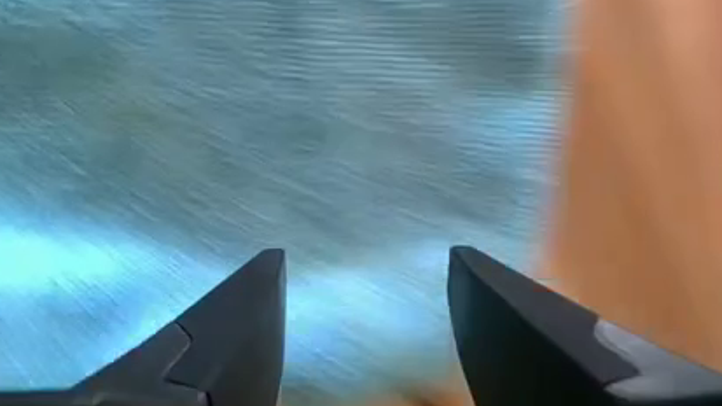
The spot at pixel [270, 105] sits 13.5 cm from the camera.
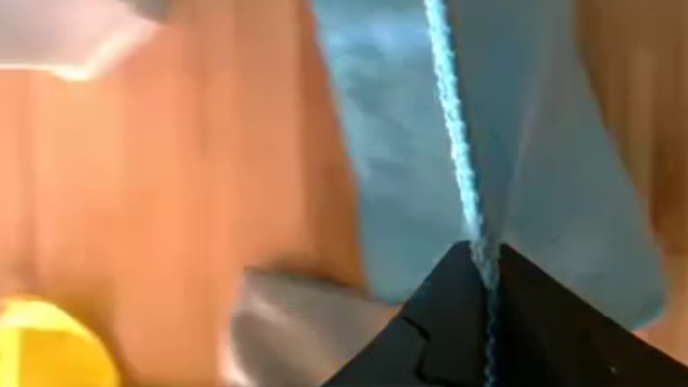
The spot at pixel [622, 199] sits 22.4 cm from the camera.
